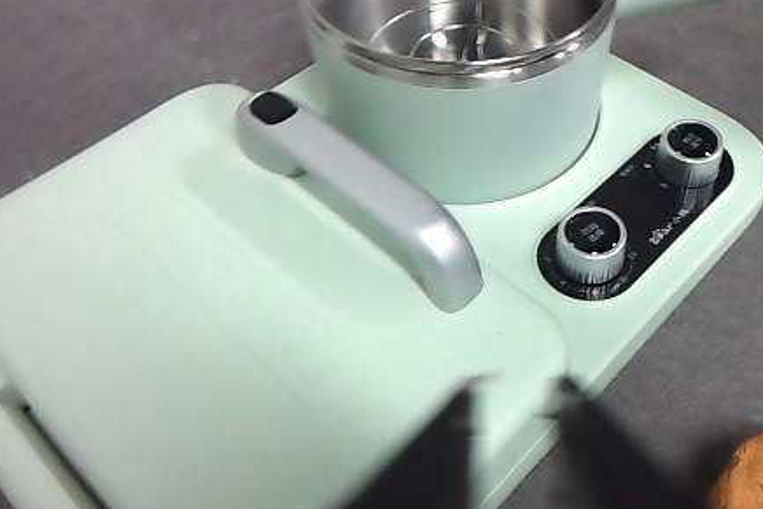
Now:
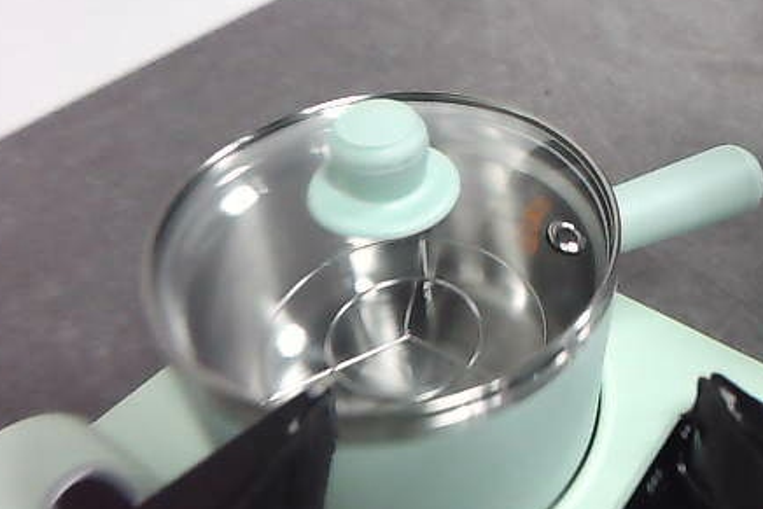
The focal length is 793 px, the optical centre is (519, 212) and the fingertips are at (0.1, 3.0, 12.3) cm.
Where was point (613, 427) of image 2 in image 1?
[603, 140]
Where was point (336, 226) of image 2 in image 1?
out of view
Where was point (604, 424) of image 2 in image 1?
[597, 137]
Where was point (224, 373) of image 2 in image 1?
[355, 38]
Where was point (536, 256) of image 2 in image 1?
[556, 8]
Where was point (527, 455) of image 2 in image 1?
[539, 129]
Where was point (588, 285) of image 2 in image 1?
[592, 12]
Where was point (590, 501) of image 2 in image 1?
[581, 178]
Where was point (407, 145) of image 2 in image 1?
out of view
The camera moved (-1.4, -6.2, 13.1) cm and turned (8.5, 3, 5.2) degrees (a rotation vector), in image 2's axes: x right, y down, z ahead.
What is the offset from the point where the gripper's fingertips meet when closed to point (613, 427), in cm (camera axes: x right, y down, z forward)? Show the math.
In image 1: (603, 140)
Lens distortion: small
With the camera's turn undone = (603, 140) rotated by (-8.5, -3, -5.2) degrees = (560, 252)
Shift in y = 252 − 427 = -175 px
Pixels from centre = 252 − 212 = 40 px
Depth = (focal length × move down − pixels from centre × move ahead) / shift = (793 × (-6.2) − 40 × 13.1) / (-175) = (-4916.6 − 524) / (-175) = -5440.6 / (-175) = 31.1 cm
Right of the camera = (x − centre x) × depth / focal length = (613 − 519) × 31.1 / 793 = 3.7 cm
Down from the camera = (y − centre y) × depth / focal length = (427 − 212) × 31.1 / 793 = 8.4 cm
From the fingertips = (right, down, depth) − fingertips = (3.7, 8.4, 31.1) − (0.1, 3.0, 12.3) = (3.6, 5.4, 18.8) cm
Would the fingertips close on that exact spot? no
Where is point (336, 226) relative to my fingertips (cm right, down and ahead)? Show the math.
In image 1: out of view, so can't triangulate
Estimated depth ≈ 25.0 cm
Right of the camera = (x − centre x) × depth / focal length = (336 − 519) × 25.0 / 793 = -5.8 cm
Down from the camera = (y − centre y) × depth / focal length = (226 − 212) × 25.0 / 793 = 0.4 cm
From the fingertips = (right, down, depth) − fingertips = (-5.8, 0.4, 25.0) − (0.1, 3.0, 12.3) = (-5.9, -2.6, 12.7) cm
Would the fingertips close on that exact spot? no
